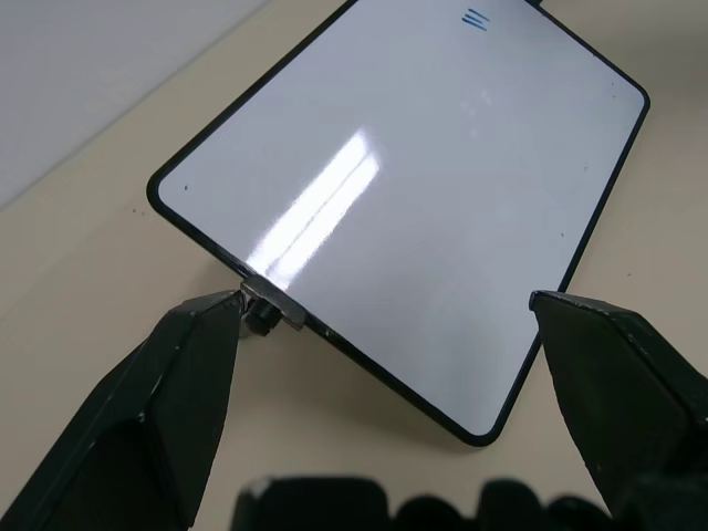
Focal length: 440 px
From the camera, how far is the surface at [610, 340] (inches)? 2.9 in
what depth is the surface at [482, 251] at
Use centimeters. 18.8 cm
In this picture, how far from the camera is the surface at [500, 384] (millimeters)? 172 mm
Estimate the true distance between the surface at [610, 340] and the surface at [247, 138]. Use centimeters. 14.0 cm
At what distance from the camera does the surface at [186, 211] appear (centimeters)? 15.2 cm
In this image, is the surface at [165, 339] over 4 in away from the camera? no
